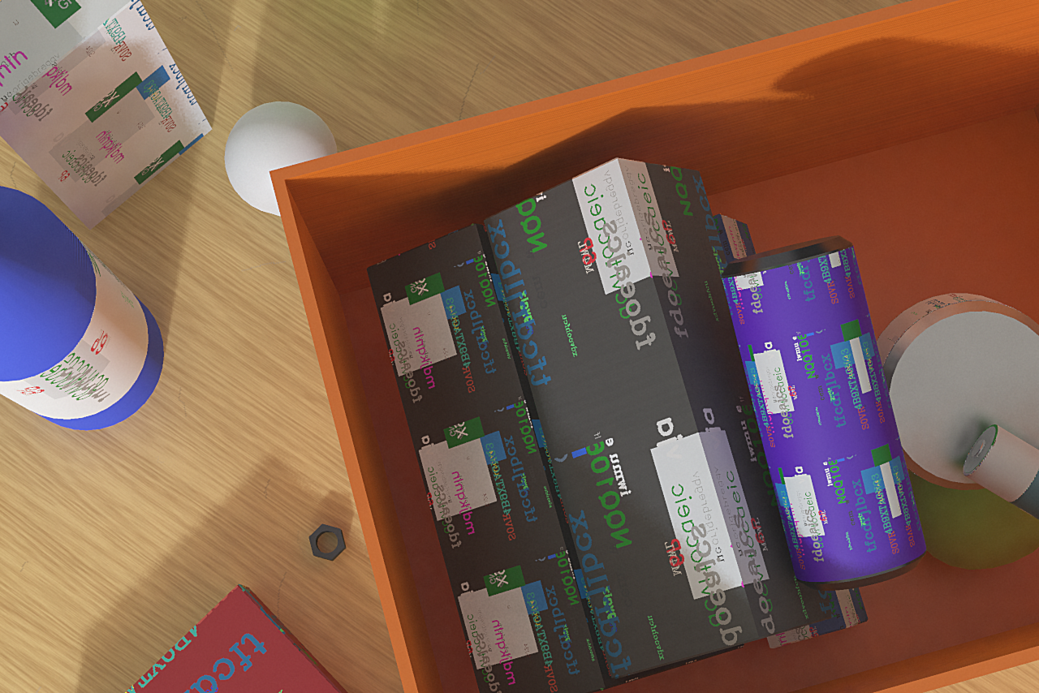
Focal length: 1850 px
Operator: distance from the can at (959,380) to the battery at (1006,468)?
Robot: 4.5 cm
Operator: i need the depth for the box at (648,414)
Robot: 73.9 cm
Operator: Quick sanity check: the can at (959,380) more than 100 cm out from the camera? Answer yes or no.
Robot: no
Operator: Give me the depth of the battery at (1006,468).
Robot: 79.1 cm
